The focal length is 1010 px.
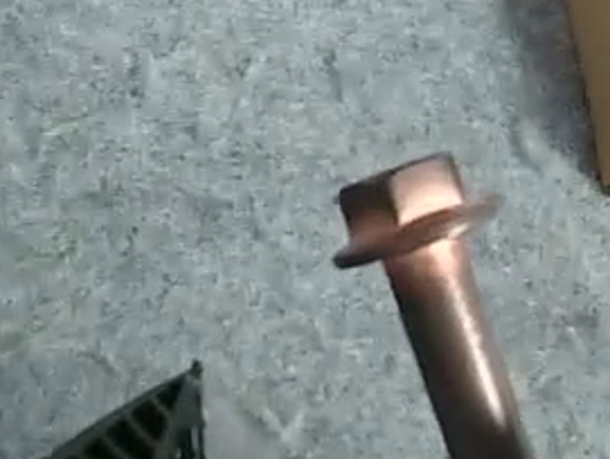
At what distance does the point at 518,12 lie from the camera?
1.071 ft

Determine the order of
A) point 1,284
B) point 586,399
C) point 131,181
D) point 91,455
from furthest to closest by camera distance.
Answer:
point 586,399, point 131,181, point 1,284, point 91,455

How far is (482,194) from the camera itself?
0.938 feet

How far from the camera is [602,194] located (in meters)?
0.302

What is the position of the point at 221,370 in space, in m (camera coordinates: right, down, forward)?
(-0.019, 0.031, 0.226)

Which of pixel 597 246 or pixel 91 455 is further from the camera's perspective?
pixel 597 246

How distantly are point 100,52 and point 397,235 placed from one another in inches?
6.39

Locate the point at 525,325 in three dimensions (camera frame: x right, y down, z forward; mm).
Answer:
(58, 25, 267)

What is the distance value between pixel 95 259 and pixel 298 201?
0.185 feet

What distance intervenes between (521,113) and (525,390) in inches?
3.53

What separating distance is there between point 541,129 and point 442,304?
205 mm

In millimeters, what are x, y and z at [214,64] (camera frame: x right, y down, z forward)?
(-24, -44, 267)

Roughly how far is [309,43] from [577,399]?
11.9 centimetres

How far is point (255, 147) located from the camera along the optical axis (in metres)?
0.260

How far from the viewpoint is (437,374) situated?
11.4 cm

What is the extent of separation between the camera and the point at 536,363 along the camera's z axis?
0.263 meters

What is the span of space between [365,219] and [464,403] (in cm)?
2.3

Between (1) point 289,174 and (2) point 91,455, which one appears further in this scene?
(1) point 289,174

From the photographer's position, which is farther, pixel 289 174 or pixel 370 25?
pixel 370 25

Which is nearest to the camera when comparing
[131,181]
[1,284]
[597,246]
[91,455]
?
[91,455]

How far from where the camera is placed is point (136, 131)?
0.247m

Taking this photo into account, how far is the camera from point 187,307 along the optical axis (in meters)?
0.230

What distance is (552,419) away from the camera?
256 millimetres
